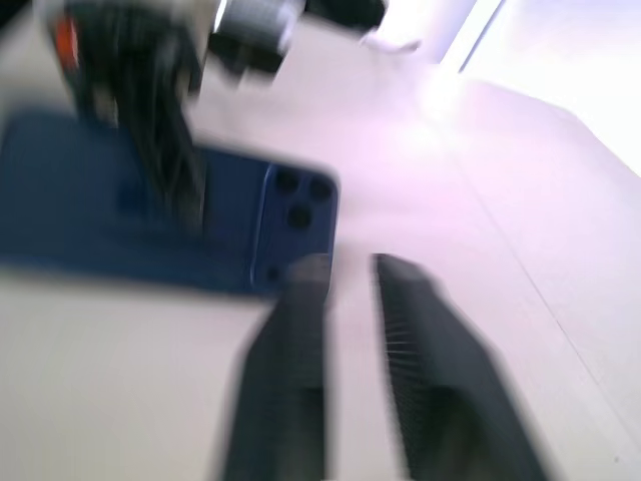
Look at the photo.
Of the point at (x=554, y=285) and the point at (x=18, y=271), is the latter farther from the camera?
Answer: No.
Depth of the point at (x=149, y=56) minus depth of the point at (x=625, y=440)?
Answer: About -4.5 cm.
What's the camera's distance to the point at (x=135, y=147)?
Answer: About 16.4 cm.
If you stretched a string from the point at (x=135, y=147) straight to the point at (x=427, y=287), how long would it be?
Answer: About 13.8 cm.
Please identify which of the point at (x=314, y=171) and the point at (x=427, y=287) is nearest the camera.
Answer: The point at (x=427, y=287).
